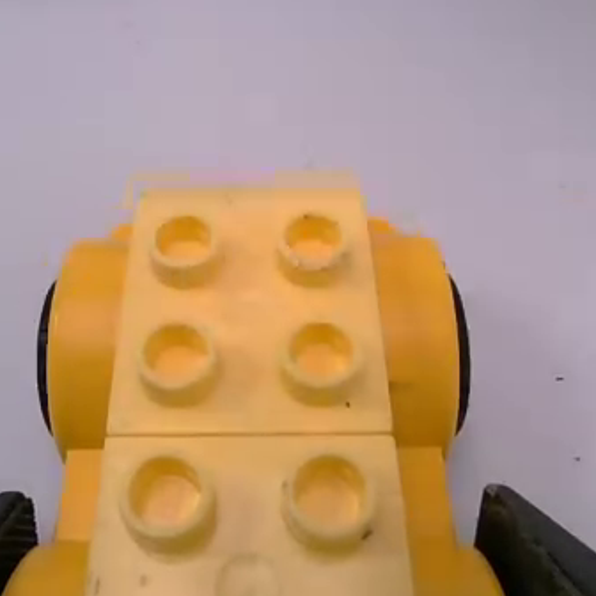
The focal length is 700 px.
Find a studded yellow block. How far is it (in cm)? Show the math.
Position in the image: (249, 557)
Endpoints: (89, 563), (408, 563)
Span in pixels = 408 - 89 = 319 px
Physical span ≈ 3.3 cm
Distance = focal length · physical span / span in pixels = 700 · 3.3 / 319 = 7.2 cm
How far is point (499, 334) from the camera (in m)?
0.128
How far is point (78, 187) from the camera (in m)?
0.153
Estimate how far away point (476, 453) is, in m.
0.114
